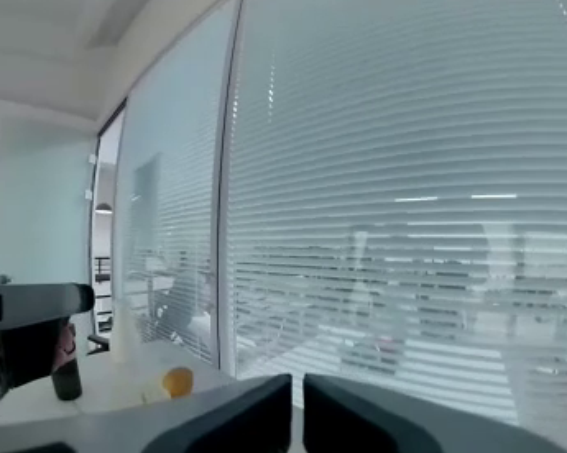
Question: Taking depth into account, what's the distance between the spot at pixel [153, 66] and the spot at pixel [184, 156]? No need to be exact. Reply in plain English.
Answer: approx 91 cm

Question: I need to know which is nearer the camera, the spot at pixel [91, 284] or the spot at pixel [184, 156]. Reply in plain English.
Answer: The spot at pixel [184, 156].

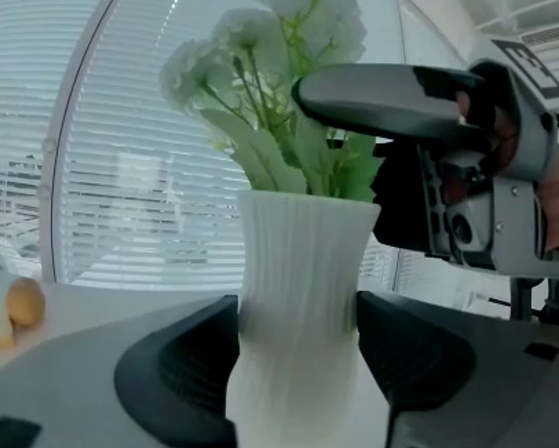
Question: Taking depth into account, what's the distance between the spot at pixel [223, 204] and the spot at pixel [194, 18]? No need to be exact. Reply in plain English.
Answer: approx 50 cm

